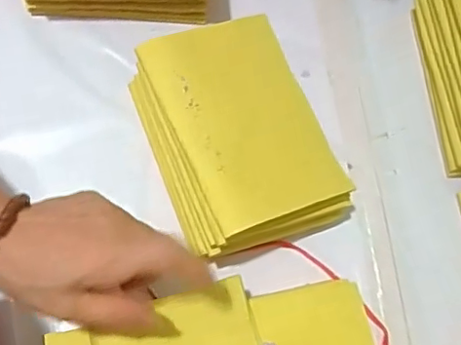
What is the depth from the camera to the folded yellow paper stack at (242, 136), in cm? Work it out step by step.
Edges: (197, 27), (278, 241)
True span parallel to the image plane ≈ 17.7 cm
Span in the image = √((278 - 197)² + (241 - 27)²) = 229 px
Focal length ≈ 570 px
Distance from the camera = focal length × true span / span in the image = 570 × 17.7 / 229 = 44.1 cm
